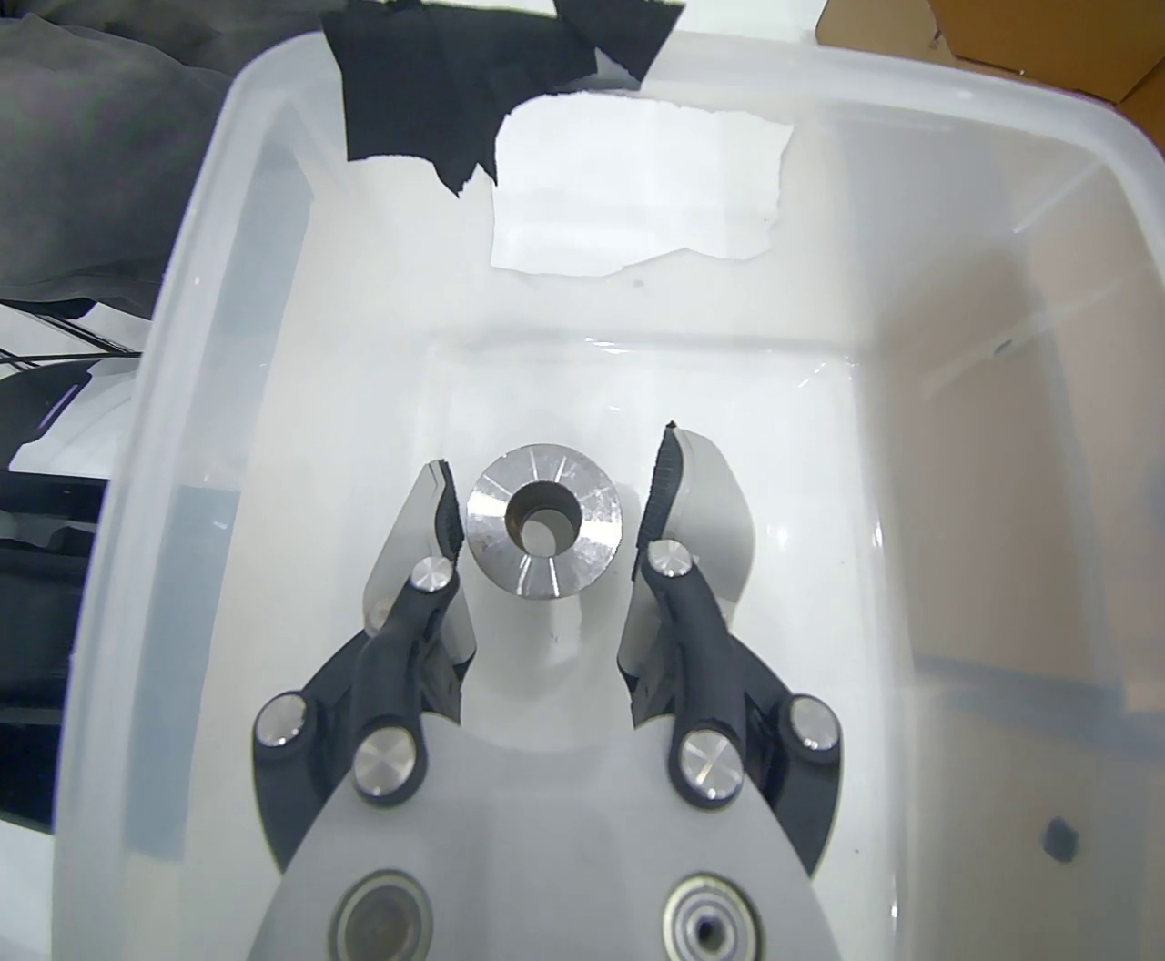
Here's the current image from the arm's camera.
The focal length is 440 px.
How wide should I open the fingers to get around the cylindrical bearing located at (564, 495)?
Probably around 3.7 cm.
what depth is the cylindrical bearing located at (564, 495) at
11.1 cm.
